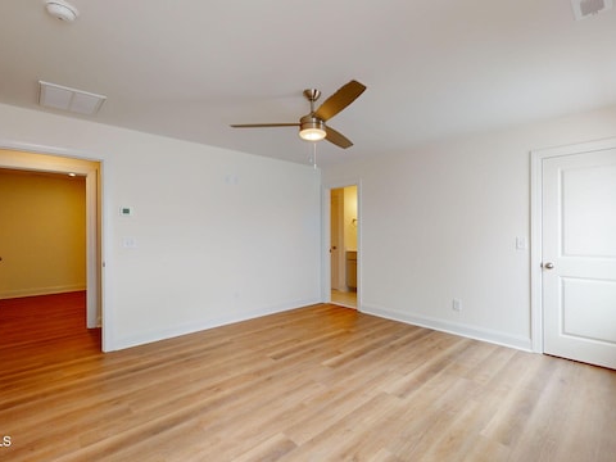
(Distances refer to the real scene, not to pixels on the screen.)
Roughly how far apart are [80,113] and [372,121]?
2.79m

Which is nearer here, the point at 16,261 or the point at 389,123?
the point at 389,123

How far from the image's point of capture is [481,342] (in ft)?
11.8

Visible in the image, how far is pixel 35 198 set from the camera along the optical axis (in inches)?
267

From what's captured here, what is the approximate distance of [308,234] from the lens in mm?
5556

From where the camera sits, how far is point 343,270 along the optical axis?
22.6 ft

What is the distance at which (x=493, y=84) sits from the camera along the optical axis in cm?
241

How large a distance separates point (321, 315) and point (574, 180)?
11.3ft

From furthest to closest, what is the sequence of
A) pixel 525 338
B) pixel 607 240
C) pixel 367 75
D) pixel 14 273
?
pixel 14 273 > pixel 525 338 > pixel 607 240 > pixel 367 75

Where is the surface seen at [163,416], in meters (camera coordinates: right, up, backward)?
(-0.98, -1.27, -2.30)

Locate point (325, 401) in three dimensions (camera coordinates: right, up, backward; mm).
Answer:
(137, -1264, -2428)

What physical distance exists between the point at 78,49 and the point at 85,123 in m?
1.61

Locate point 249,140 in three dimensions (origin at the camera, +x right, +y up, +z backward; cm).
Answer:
(-69, 110, -401)

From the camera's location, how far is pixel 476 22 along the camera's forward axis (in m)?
1.71

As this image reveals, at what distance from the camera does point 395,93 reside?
8.49ft

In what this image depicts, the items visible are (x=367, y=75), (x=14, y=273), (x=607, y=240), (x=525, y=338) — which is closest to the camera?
(x=367, y=75)

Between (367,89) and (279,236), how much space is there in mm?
3029

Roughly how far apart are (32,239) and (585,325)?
353 inches

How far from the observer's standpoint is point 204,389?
266 centimetres

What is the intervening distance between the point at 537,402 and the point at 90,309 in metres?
5.11

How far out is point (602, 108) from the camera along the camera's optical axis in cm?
284

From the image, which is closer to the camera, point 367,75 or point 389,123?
point 367,75

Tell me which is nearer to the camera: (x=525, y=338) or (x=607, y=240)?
(x=607, y=240)
